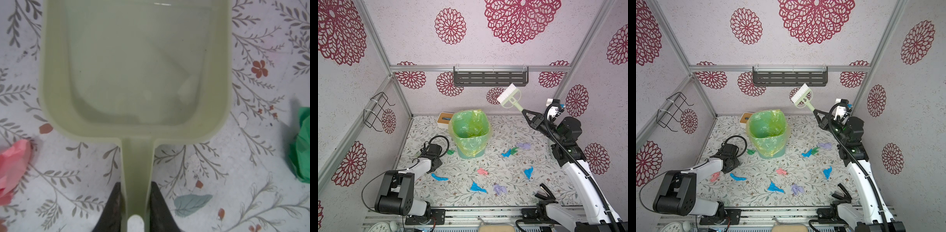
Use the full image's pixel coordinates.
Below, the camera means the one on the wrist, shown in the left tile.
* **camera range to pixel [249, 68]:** 12.3 centimetres
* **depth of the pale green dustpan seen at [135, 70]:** 10.3 centimetres
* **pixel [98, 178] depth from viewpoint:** 9.9 centimetres
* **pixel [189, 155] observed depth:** 11.3 centimetres
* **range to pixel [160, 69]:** 10.7 centimetres
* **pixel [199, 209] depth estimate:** 11.5 centimetres
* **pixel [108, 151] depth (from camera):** 10.0 centimetres
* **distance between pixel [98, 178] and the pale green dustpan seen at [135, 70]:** 8.6 centimetres
